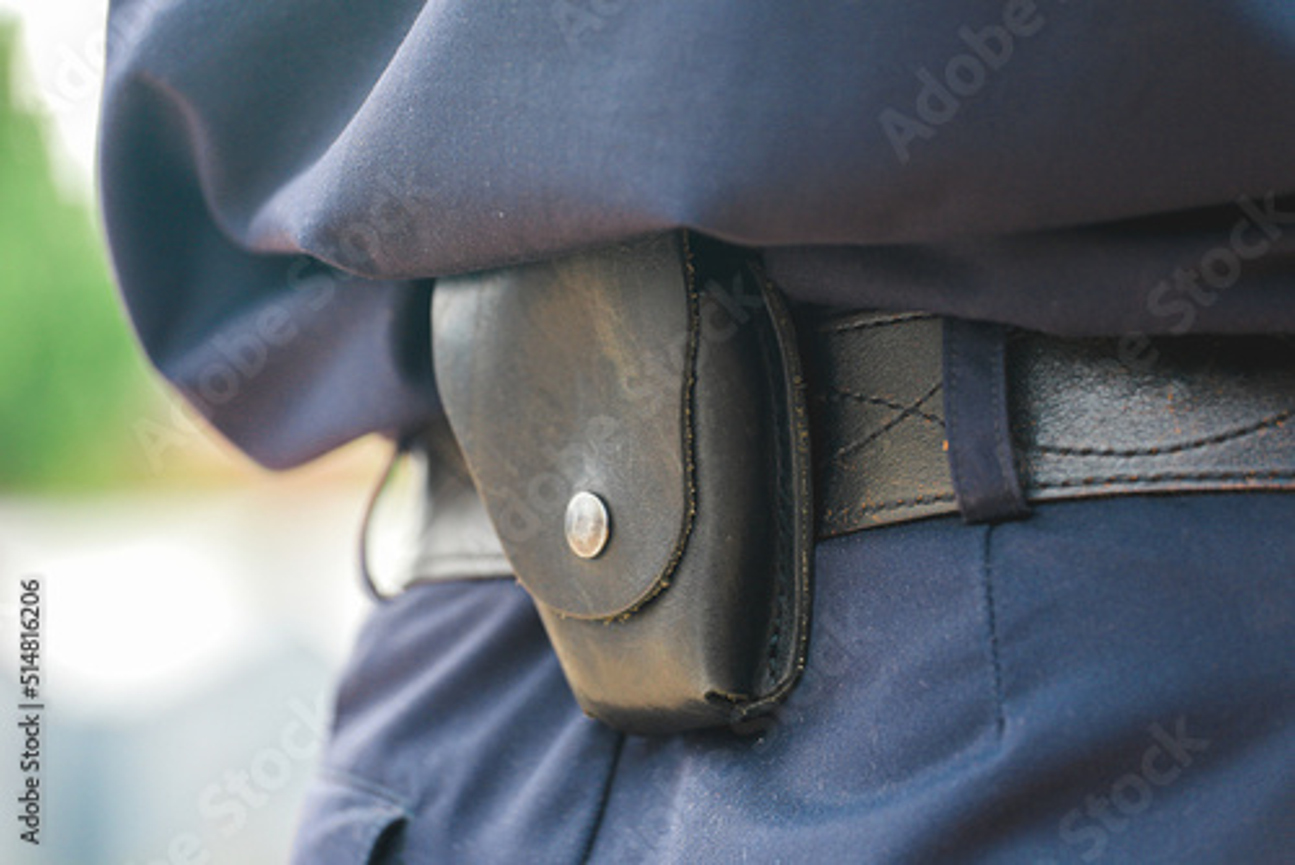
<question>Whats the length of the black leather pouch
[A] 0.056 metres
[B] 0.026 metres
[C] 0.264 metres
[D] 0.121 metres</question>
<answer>D</answer>
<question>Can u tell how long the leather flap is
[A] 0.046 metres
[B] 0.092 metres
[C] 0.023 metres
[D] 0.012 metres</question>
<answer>B</answer>
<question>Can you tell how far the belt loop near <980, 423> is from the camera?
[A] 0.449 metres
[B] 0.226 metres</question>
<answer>A</answer>
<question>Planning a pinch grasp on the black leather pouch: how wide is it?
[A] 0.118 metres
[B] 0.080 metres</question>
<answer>B</answer>
